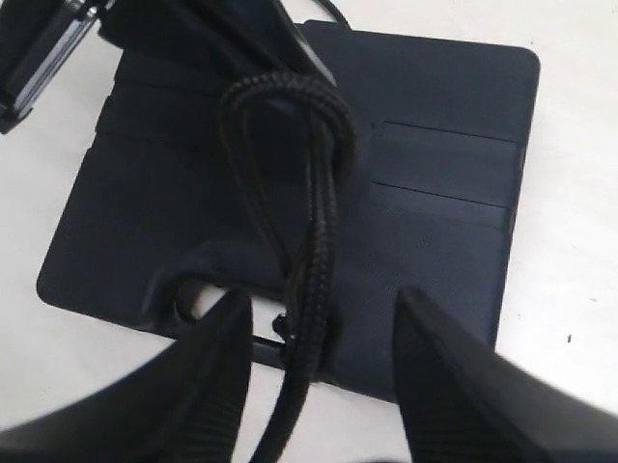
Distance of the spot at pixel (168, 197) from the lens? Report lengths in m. Roughly 0.283 m.
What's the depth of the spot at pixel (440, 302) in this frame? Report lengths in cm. Roughly 24.8 cm.
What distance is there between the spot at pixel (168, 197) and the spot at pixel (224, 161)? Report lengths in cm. Roughly 3.9 cm.
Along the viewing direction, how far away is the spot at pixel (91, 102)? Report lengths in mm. Roughly 378 mm.
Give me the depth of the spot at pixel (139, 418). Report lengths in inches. Roughly 2.4 in.
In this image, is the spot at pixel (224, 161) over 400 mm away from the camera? No.
